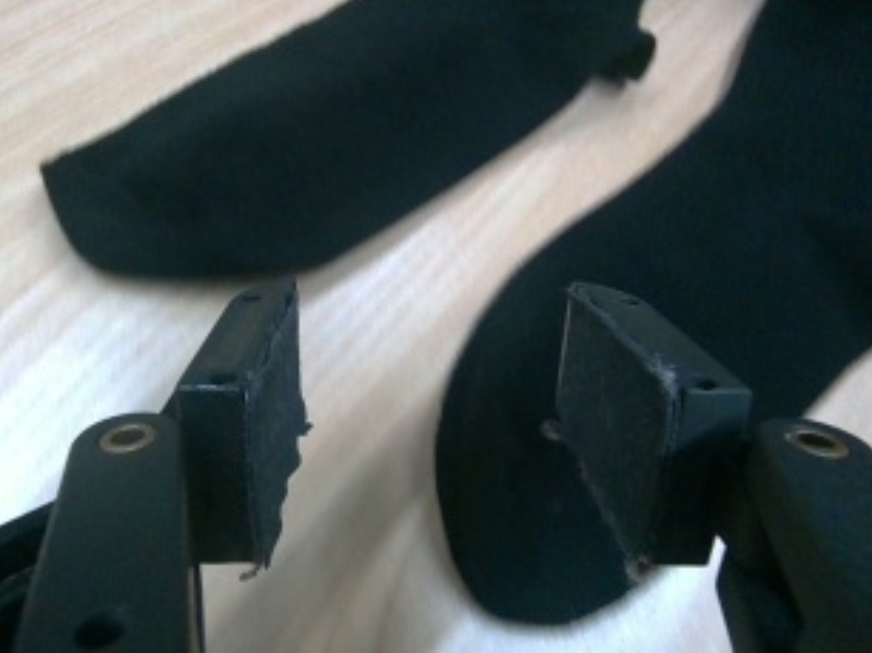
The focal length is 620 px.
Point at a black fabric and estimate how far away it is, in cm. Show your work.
Location: (773, 238)
Edge pixels: (599, 208), (811, 398)
Size in pixels = √((811 − 599)² + (398 − 208)²) = 285 px
Physical size ≈ 7.7 cm
Distance = focal length × physical size / size in pixels = 620 × 7.7 / 285 = 16.8 cm
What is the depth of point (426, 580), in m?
0.14
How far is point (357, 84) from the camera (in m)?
0.18
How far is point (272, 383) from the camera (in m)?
0.09
